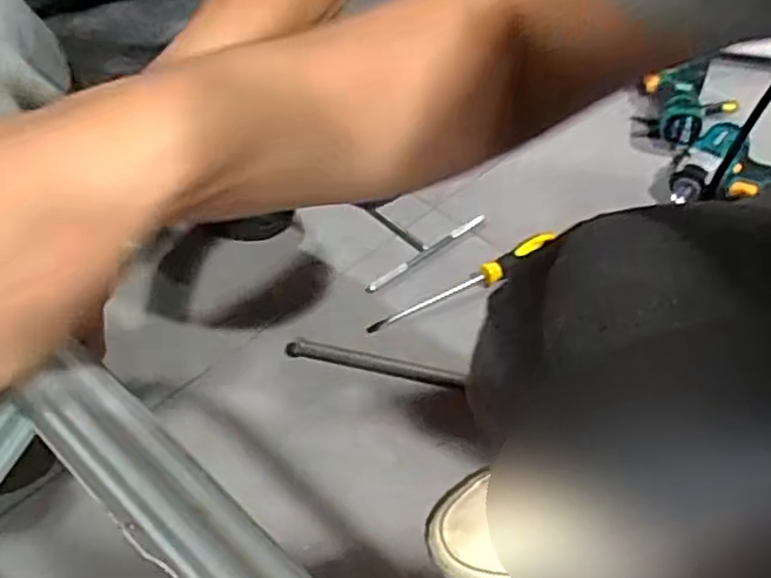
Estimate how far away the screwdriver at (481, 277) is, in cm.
82.2
